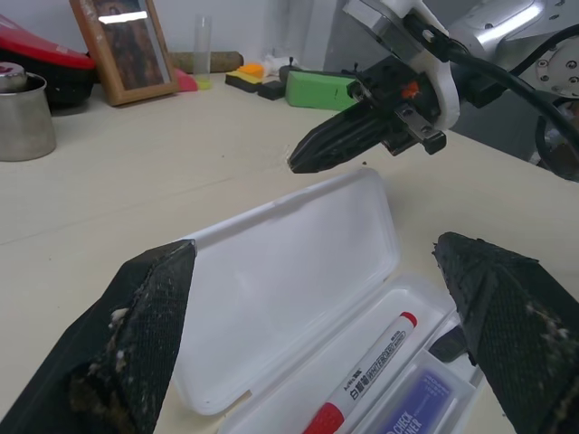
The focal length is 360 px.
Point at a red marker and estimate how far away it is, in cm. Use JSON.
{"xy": [345, 398], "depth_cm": 19.6}
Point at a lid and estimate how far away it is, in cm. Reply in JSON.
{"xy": [286, 271], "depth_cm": 21.8}
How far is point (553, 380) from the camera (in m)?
0.060
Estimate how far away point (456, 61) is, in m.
0.170
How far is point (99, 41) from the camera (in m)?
0.472
